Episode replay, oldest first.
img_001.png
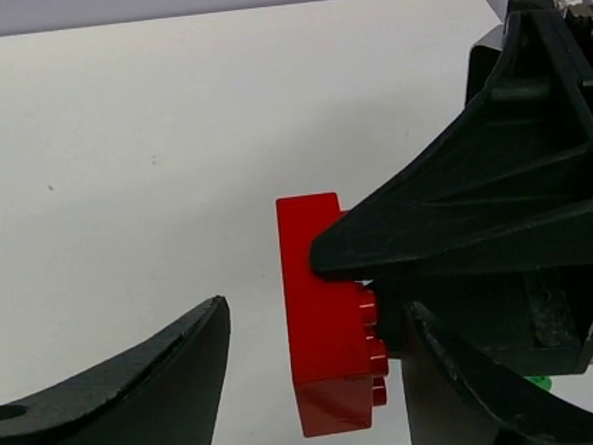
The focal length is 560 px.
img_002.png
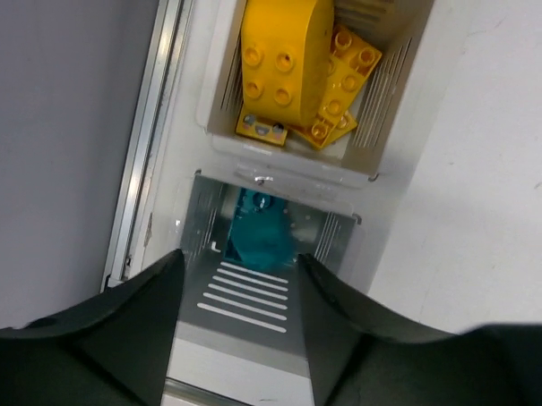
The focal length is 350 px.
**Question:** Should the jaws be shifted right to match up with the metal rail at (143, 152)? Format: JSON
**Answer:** {"answer": false}

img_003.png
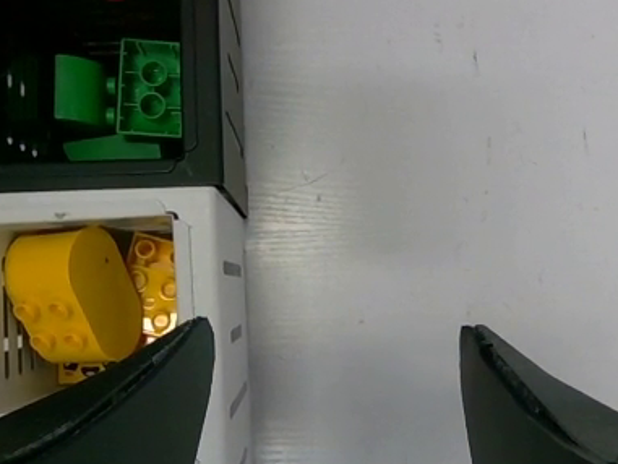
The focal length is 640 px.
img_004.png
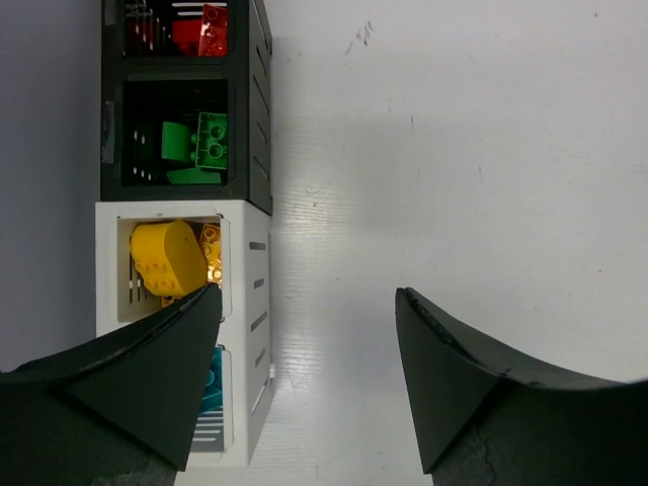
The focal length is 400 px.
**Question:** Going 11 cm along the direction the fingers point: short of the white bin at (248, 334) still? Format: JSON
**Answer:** {"answer": false}

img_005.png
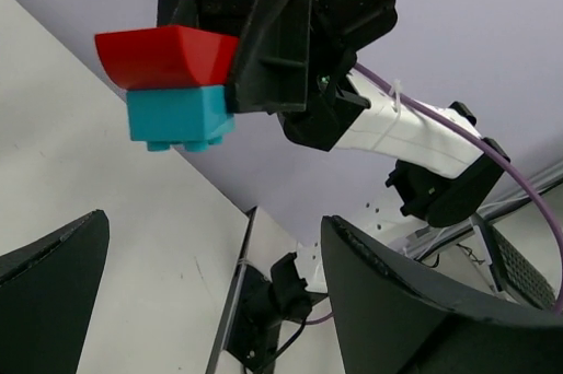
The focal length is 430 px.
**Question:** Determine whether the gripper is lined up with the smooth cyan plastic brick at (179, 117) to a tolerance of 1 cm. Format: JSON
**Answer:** {"answer": false}

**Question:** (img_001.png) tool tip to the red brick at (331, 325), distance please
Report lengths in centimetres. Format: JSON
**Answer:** {"answer_cm": 1.2}

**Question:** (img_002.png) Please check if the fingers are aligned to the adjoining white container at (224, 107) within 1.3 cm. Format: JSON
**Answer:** {"answer": false}

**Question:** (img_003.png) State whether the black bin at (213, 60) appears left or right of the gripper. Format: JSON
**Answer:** {"answer": "left"}

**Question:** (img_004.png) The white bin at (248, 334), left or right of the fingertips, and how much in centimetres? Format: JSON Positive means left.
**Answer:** {"left_cm": 4.8}

